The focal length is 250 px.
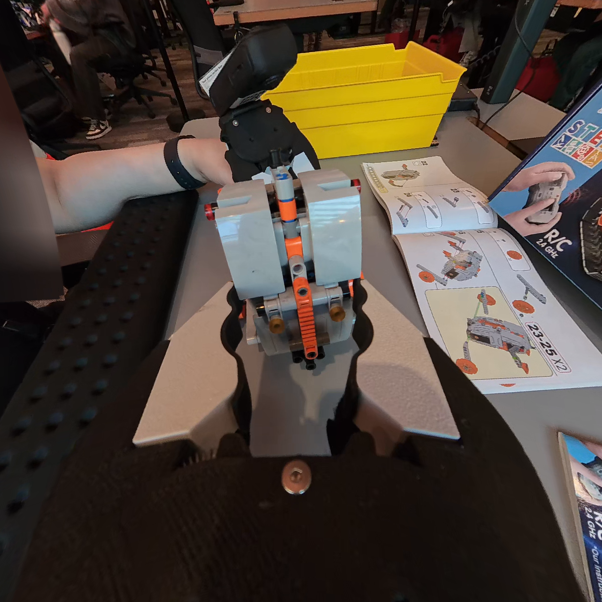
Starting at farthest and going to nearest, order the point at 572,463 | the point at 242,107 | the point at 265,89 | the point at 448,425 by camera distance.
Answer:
1. the point at 242,107
2. the point at 265,89
3. the point at 572,463
4. the point at 448,425

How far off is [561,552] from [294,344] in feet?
0.415

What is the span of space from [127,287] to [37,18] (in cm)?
393.6

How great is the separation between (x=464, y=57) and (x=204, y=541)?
13.403ft

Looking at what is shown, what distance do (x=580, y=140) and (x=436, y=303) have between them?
0.614ft

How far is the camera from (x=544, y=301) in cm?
23.4

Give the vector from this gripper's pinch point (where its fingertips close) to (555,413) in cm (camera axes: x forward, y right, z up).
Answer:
(2.8, 18.4, -9.3)

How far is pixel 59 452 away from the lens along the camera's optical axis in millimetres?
166

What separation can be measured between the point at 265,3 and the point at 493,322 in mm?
1955

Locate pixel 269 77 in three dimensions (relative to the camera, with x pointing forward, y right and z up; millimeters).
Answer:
(191, -24, 169)

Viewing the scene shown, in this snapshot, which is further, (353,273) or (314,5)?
(314,5)

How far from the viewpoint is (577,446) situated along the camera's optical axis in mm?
163

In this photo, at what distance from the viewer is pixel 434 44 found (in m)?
2.782

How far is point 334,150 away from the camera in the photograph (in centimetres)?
41.9

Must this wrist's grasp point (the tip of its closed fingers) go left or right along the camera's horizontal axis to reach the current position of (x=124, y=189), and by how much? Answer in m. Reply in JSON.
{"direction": "left", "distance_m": 0.232}

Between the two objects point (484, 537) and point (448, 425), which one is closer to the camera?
point (484, 537)

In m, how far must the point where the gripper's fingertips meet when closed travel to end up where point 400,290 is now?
0.144

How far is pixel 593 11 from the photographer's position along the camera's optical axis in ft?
4.359

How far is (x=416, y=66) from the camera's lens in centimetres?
45.4

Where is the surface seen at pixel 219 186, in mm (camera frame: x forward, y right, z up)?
(402, -130, 182)

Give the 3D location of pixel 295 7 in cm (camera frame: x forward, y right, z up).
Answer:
(114.9, -2.4, 133.3)

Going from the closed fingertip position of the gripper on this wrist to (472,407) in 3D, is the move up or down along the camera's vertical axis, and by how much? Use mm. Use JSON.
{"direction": "down", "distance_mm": 41}

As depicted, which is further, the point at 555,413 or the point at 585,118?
the point at 585,118

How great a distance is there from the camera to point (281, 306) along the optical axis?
13.1 centimetres

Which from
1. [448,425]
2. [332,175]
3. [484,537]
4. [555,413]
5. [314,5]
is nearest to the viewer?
[484,537]

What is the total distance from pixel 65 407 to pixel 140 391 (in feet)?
0.579

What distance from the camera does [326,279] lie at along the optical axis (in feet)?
0.427
